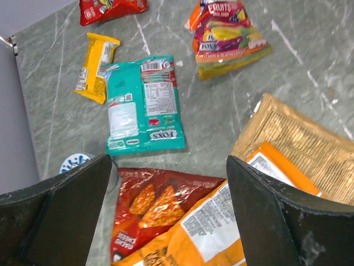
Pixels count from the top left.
| the small red packet seen at (x=110, y=8) z distance from camera | 16.4 inches |
| distance from camera to the orange chip bag seen at (x=221, y=232) | 11.1 inches |
| distance the gold bag seen at (x=304, y=138) to the small red packet seen at (x=110, y=8) | 16.2 inches |
| line length the teal packet seen at (x=145, y=105) to the fruit packet seen at (x=227, y=31) | 7.1 inches |
| camera range to the spot at (x=116, y=20) | 17.8 inches |
| the teal packet seen at (x=145, y=105) depth (from camera) | 14.3 inches |
| range to the yellow packet seen at (x=97, y=66) | 15.8 inches |
